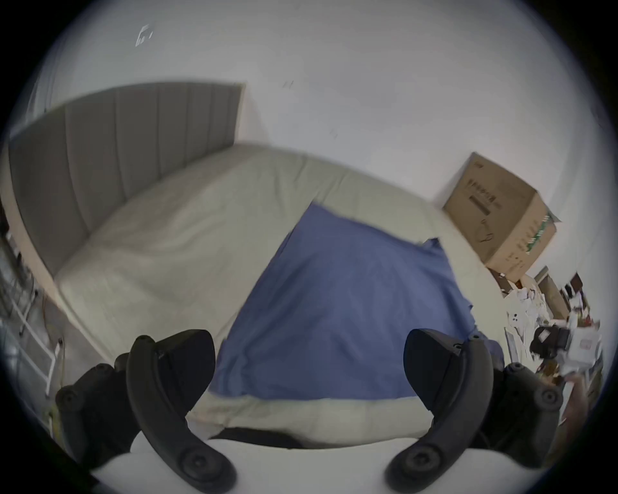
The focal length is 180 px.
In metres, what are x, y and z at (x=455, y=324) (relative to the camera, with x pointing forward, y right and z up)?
(0.327, 0.359, -0.189)

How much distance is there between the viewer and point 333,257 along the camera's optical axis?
0.395 m

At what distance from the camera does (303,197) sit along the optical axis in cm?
55.4

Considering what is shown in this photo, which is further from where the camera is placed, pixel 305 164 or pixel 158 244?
pixel 305 164

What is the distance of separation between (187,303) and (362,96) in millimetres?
1160

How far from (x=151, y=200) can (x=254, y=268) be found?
38.5cm

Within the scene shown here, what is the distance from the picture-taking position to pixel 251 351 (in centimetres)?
21.9

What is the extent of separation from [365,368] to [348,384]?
0.039 metres

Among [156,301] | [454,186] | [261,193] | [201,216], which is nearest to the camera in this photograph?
[156,301]

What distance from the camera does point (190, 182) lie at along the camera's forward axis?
48.2cm

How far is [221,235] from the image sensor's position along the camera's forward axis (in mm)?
357

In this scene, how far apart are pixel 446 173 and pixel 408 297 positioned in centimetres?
110.2

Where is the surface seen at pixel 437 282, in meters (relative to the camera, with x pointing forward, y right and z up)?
(0.426, 0.359, -0.099)

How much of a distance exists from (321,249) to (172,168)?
62.6 centimetres

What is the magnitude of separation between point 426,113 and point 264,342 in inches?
50.89

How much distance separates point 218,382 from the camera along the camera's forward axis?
17.4 centimetres

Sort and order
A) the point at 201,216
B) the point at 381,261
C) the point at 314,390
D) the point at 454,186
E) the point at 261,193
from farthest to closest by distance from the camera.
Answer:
the point at 454,186 → the point at 261,193 → the point at 381,261 → the point at 201,216 → the point at 314,390

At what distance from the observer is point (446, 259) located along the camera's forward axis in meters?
0.503

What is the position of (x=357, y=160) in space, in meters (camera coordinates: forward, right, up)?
(1.014, 0.292, 0.532)

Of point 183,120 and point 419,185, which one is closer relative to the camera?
point 183,120

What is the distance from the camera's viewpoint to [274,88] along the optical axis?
0.767 m

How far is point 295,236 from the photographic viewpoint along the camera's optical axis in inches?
16.30

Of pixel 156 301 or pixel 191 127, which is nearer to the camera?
pixel 156 301
